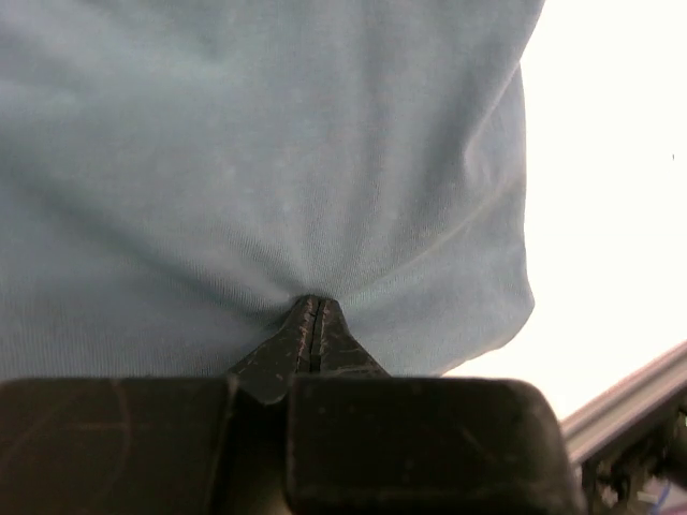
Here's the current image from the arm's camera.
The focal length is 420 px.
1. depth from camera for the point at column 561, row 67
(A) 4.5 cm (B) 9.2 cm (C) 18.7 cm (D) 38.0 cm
C
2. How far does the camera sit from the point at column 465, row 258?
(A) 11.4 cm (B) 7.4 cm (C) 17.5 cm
C
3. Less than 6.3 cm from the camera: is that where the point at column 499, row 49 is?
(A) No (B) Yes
A
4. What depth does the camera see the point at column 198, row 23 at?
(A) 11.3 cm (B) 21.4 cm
A
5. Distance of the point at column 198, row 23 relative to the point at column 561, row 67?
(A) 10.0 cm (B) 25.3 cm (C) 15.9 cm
C
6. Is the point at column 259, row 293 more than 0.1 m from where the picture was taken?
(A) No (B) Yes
B
